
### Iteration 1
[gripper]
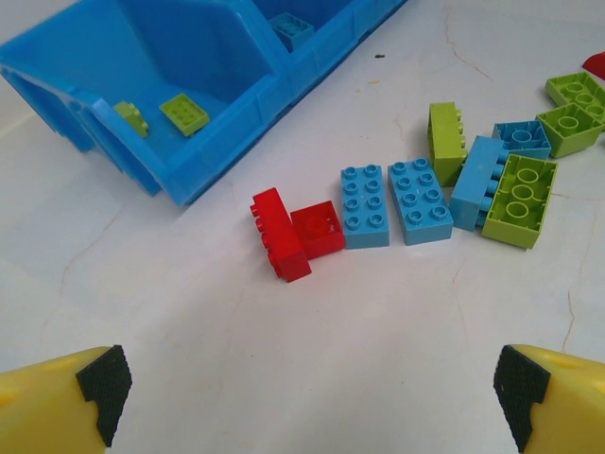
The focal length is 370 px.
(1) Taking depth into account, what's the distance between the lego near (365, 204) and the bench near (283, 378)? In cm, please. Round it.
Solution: They're about 13 cm apart.

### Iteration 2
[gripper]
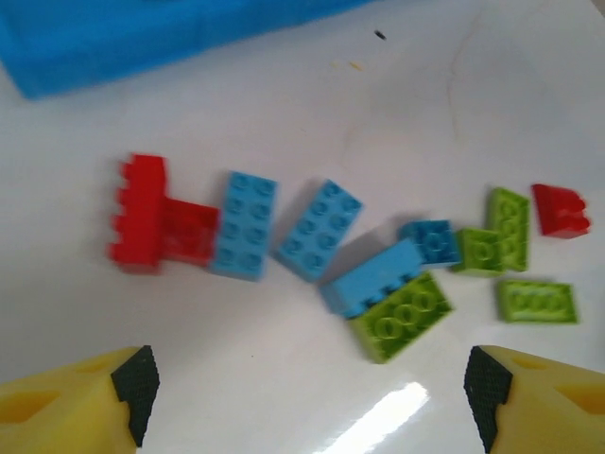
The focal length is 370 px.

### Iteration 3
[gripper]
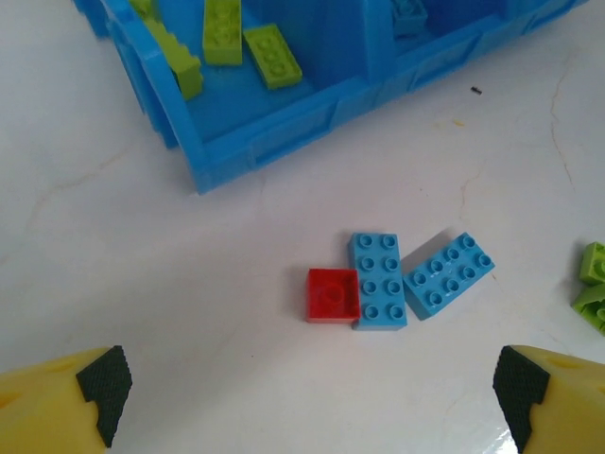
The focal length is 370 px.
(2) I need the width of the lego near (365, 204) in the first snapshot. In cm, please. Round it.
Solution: About 3 cm.
